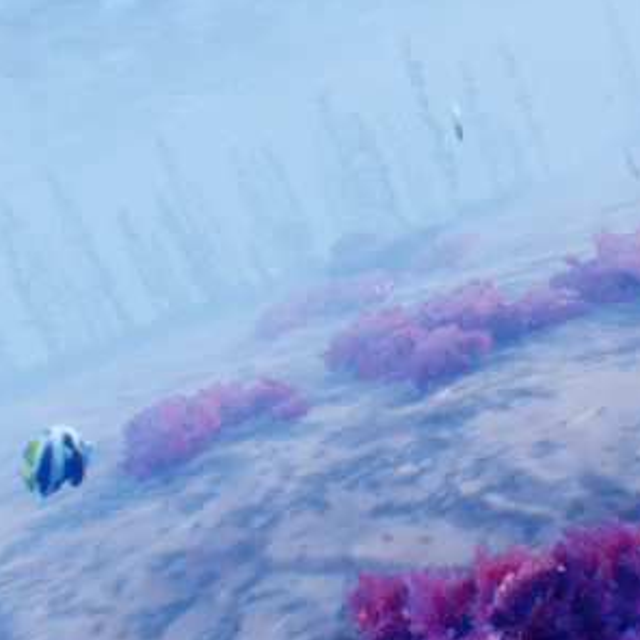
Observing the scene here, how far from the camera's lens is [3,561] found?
341 inches

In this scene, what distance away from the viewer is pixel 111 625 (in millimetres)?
5888

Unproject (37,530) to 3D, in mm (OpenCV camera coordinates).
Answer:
(-3294, 2596, 9295)

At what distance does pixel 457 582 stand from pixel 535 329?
5.32m

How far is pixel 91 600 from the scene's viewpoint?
649 cm

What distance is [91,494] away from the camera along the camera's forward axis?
995 cm

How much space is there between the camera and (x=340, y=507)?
6.01 meters

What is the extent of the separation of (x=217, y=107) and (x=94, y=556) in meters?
51.3

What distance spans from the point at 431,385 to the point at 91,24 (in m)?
28.0

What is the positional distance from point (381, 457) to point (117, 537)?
3.00m

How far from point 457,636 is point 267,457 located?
4.83m

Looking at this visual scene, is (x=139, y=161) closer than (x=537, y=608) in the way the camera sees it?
No

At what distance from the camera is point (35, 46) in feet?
104

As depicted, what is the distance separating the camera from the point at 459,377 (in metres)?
8.13

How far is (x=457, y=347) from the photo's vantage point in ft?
28.4

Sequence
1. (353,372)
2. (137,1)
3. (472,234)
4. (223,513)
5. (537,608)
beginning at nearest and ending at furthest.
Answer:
(537,608) < (223,513) < (353,372) < (472,234) < (137,1)

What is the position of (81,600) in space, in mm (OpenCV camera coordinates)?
(-1996, 2470, 6579)

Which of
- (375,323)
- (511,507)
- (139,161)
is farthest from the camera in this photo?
(139,161)

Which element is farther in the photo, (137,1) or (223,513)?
(137,1)

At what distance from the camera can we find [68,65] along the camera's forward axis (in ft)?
116

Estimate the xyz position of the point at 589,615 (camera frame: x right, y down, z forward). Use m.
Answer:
(1.34, 1.48, 3.21)

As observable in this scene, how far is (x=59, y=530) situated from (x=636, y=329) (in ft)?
23.3

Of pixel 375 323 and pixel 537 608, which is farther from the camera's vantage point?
pixel 375 323
